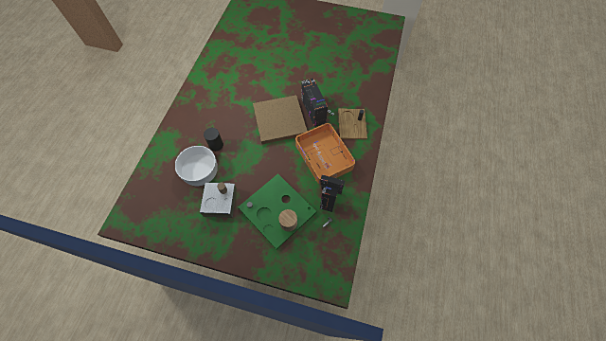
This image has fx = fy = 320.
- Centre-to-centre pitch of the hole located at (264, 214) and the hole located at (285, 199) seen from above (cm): 8.5 centimetres
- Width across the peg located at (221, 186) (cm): 2.5 centimetres
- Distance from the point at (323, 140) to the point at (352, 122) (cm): 13.1 centimetres
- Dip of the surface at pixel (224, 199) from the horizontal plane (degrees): 0 degrees
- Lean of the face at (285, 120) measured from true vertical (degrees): 90 degrees
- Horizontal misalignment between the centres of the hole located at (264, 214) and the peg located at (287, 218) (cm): 8.2 centimetres
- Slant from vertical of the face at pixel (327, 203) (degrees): 0 degrees
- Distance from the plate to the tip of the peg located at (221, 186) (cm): 3.5 centimetres
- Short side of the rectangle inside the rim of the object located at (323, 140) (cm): 13.1 centimetres
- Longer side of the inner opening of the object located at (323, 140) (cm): 17.7 centimetres
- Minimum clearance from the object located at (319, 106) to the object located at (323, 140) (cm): 2.5 centimetres
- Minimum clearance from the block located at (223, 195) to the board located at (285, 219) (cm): 1.4 centimetres
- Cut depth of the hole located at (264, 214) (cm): 0.8 centimetres
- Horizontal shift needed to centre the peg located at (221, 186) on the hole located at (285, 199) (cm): 19.6 centimetres
